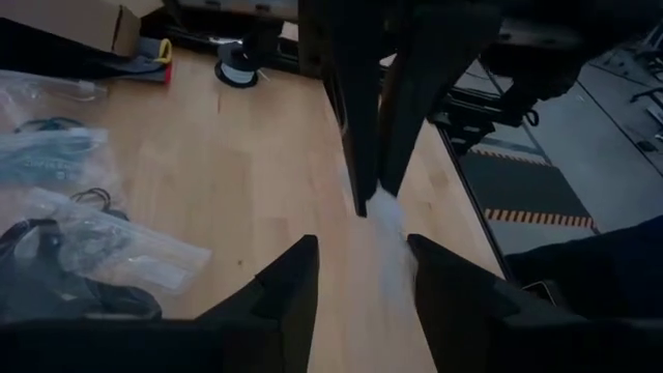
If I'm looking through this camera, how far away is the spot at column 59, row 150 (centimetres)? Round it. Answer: 34 cm
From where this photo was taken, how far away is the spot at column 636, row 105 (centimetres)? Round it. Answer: 411 cm
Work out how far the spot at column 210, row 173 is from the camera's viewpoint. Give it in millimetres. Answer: 409 mm
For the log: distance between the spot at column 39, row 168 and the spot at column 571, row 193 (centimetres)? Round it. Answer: 267 cm
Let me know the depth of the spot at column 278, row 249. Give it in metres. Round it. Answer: 0.39 m
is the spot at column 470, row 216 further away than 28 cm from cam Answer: yes
